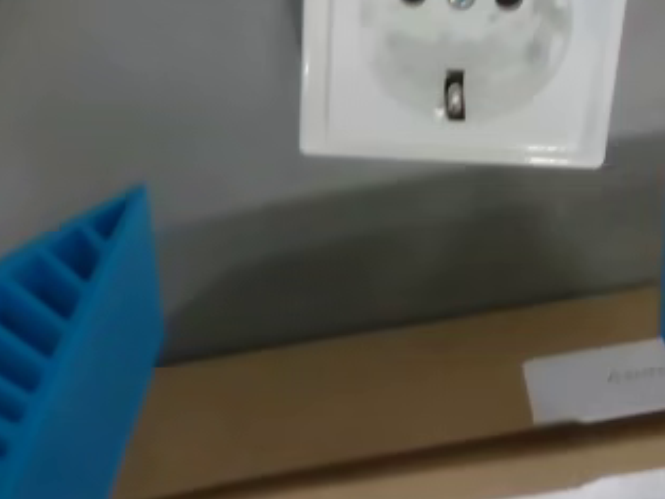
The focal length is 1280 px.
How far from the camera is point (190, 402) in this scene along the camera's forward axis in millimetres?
309

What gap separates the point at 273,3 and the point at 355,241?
6.2 centimetres

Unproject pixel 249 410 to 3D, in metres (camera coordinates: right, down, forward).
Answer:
(-0.019, 0.037, 0.298)

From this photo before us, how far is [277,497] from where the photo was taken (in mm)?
273

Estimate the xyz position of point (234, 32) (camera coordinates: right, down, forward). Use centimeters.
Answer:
(-2.2, -4.9, 29.1)

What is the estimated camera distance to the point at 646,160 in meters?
0.301

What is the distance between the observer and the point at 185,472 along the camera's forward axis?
281 mm

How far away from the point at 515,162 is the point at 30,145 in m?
0.119

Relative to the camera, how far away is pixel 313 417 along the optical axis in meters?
0.289

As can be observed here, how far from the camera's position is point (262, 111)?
29.9 centimetres

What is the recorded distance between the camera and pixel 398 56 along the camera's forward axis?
250 millimetres

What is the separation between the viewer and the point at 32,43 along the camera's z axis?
294 mm

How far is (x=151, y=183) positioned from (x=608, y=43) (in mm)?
119

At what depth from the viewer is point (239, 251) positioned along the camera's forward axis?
0.316 m

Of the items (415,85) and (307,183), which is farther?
(307,183)

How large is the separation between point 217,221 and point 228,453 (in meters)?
0.059

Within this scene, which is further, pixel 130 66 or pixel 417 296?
pixel 417 296

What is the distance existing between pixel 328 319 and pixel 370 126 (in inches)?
3.46

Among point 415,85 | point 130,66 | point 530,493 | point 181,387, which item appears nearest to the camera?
point 415,85

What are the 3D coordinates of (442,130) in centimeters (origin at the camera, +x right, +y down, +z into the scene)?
(2.1, -2.3, 24.7)

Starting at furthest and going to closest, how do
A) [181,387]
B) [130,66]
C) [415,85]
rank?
[181,387] → [130,66] → [415,85]

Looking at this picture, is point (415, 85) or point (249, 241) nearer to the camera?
point (415, 85)

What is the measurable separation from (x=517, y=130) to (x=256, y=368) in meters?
0.103
